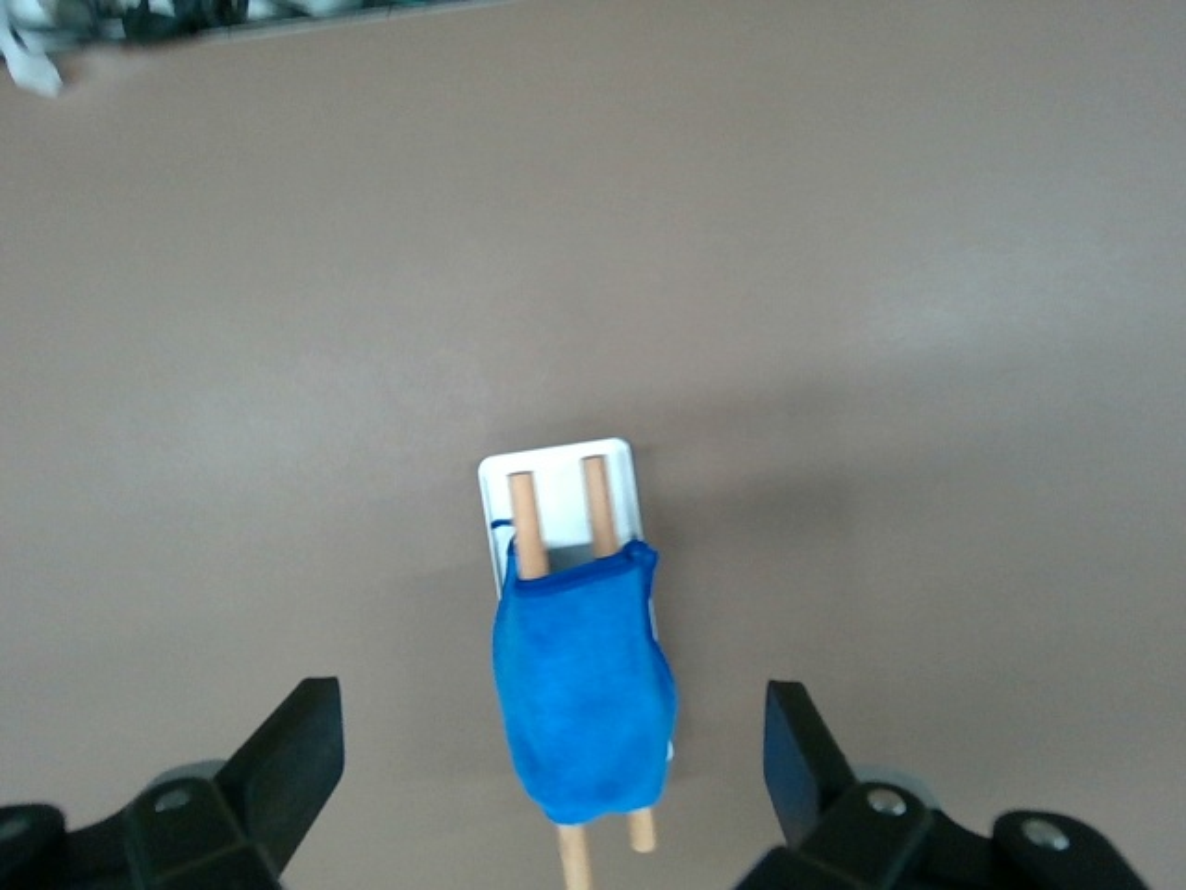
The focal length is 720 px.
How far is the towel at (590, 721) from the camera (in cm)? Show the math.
Physical size ≈ 14.3 cm
Opposite edges: (569, 570), (603, 814)
Size in the image = √((603 − 569)² + (814 − 570)²) = 246 px
Distance from the camera = focal length × physical size ÷ size in the image = 720 × 14.3 ÷ 246 = 41.9 cm
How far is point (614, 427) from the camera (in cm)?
51.5
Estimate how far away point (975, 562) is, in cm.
53.5
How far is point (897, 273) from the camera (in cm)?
52.0
